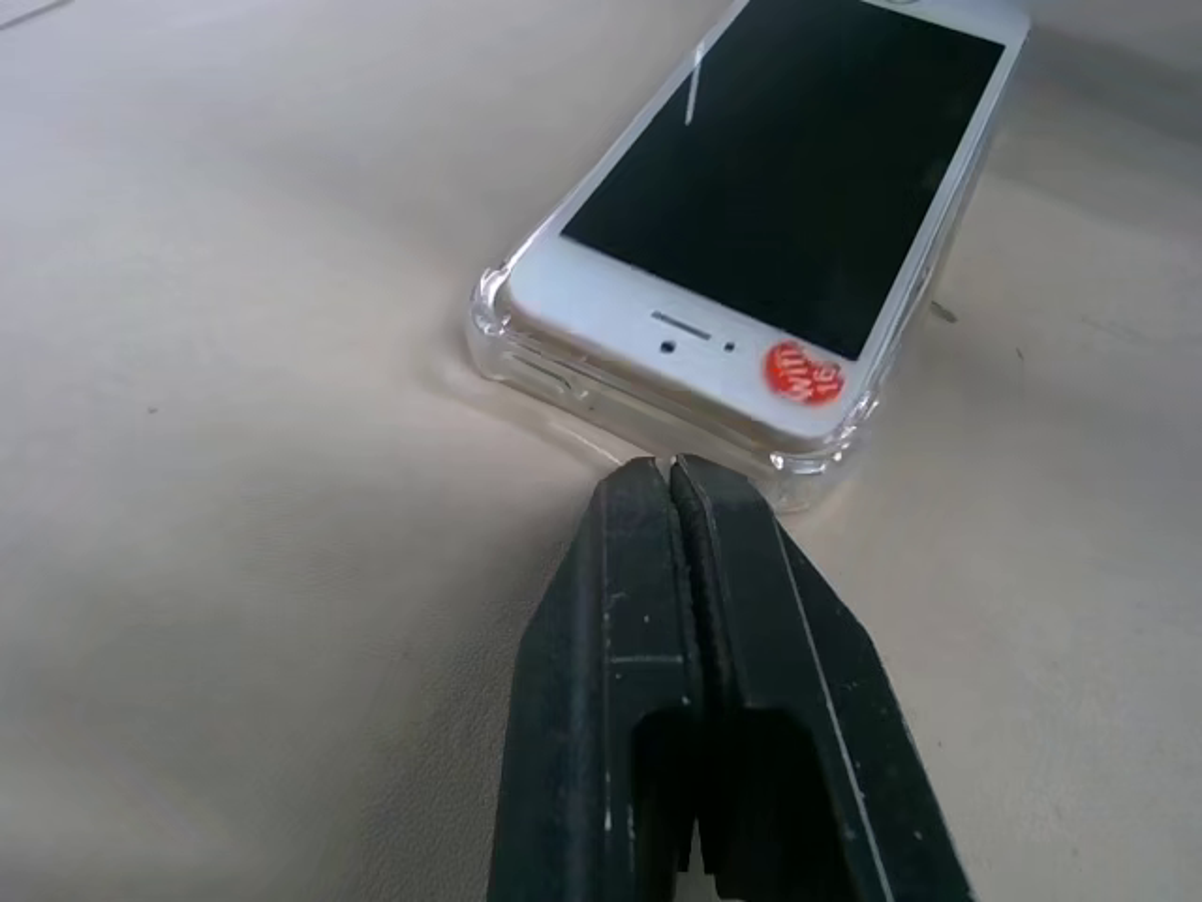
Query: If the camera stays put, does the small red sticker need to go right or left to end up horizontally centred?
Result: left
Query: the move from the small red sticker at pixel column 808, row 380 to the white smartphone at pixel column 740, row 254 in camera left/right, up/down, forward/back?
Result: 7mm to the left, 21mm up, 11mm forward
